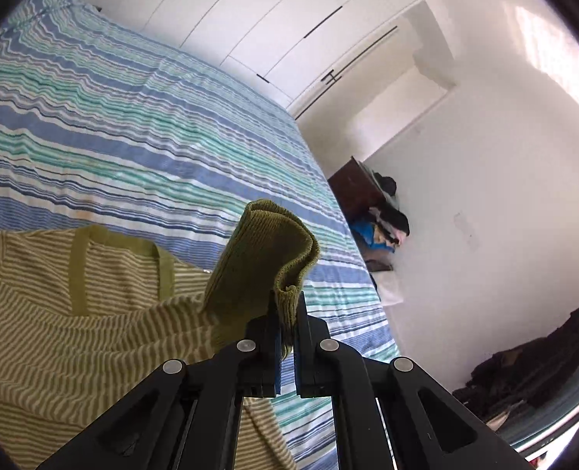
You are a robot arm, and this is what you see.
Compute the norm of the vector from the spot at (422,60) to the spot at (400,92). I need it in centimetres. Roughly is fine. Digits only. 58
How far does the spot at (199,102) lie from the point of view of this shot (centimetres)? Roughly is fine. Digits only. 68
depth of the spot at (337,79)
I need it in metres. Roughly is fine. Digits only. 2.29
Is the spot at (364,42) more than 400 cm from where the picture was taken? no
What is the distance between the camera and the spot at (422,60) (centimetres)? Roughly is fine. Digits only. 204
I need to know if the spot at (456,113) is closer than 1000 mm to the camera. no
